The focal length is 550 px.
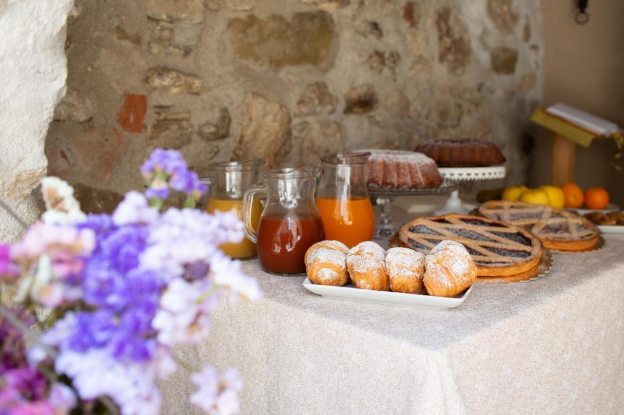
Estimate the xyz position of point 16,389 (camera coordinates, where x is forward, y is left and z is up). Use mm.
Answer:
(312, 168, -103)

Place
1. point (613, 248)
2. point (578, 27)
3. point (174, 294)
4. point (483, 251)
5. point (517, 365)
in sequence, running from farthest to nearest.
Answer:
1. point (578, 27)
2. point (613, 248)
3. point (483, 251)
4. point (517, 365)
5. point (174, 294)

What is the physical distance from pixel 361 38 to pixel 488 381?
1303mm

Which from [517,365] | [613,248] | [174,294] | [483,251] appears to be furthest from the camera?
[613,248]

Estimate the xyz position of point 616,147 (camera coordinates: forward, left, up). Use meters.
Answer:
(2.39, -1.33, 0.26)

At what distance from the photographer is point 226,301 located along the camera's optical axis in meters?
0.90

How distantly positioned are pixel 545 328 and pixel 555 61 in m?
2.10

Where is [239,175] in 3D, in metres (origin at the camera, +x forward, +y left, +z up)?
(1.07, 0.14, 0.06)

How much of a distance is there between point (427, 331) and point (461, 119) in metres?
1.66

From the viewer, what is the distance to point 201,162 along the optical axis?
142 cm

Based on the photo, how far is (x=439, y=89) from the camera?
2105 millimetres

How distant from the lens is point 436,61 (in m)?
2.08

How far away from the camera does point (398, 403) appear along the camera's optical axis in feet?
2.24

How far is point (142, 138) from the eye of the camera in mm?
1309

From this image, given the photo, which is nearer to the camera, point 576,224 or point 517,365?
point 517,365

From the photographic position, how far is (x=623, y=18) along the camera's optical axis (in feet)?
7.75

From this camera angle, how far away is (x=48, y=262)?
1.09ft

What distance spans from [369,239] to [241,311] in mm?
339

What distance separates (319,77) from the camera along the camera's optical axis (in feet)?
5.48

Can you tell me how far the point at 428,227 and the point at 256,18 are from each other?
0.77 meters

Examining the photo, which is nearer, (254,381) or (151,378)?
(151,378)

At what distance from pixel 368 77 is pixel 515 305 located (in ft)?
3.79

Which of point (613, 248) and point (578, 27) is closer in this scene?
point (613, 248)
